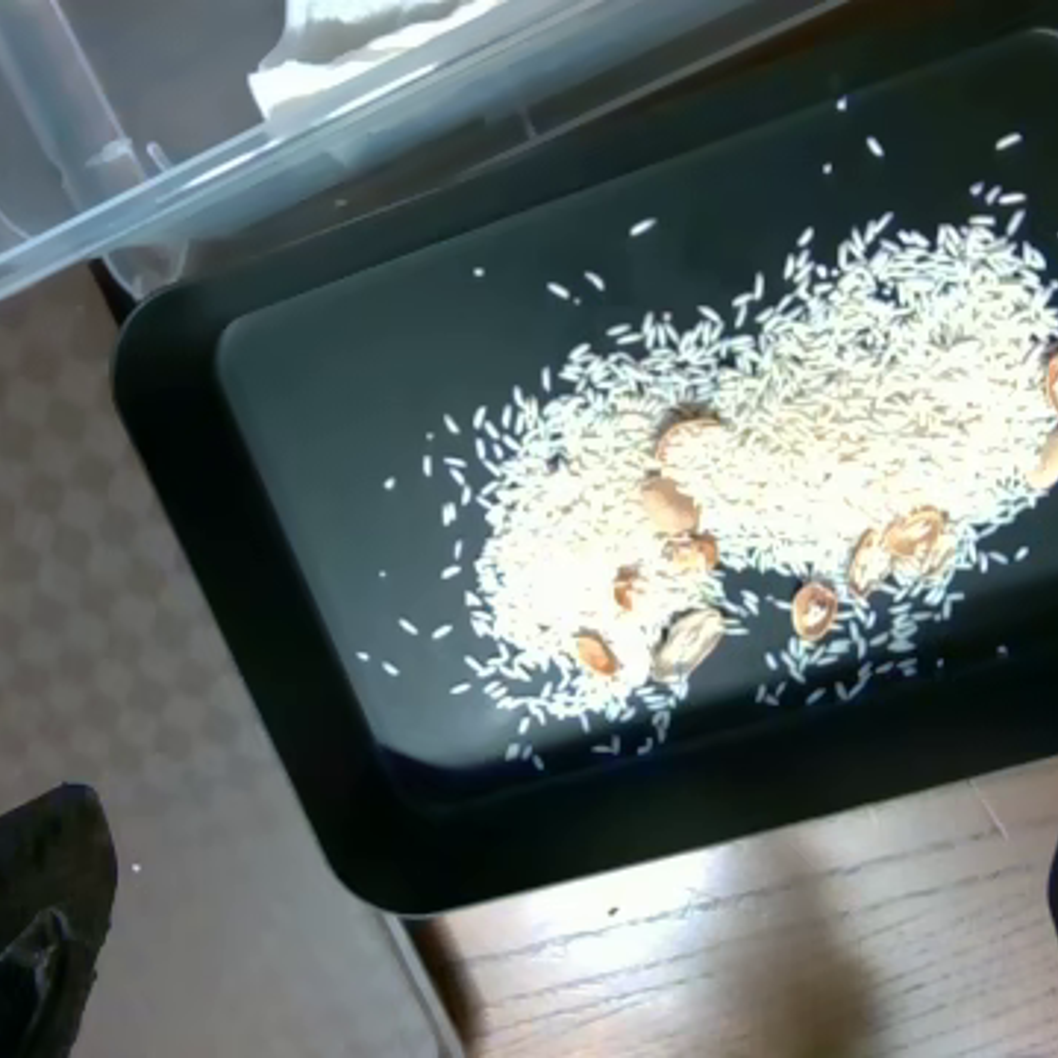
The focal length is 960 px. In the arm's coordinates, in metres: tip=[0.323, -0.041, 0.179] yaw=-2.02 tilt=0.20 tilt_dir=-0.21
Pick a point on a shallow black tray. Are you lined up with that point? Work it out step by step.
Shallow black tray: at (295, 362)
Where the gripper would land: (605, 494)
Offset right in the picture ≈ -0.090 m
Offset up in the picture ≈ 0.037 m
Picture right, in the arm's axes = (cos(yaw), sin(yaw)) = (cos(-2.02), sin(-2.02)) = (-0.434, -0.901)
Picture up, in the arm's axes = (-sin(yaw), cos(yaw)) = (0.901, -0.434)
Move = offset right × picture right + offset up × picture up = -0.090 × (-0.434, -0.901) + 0.037 × (0.901, -0.434) = (0.072, 0.065) m
New position = tip + move = (0.323, -0.041) + (0.072, 0.065) = (0.395, 0.024) m
Length of the move = √(0.072² + 0.065²) = 0.097 m
Lined up (within 0.02 m)? 0.097 ≥ 0.02, so no
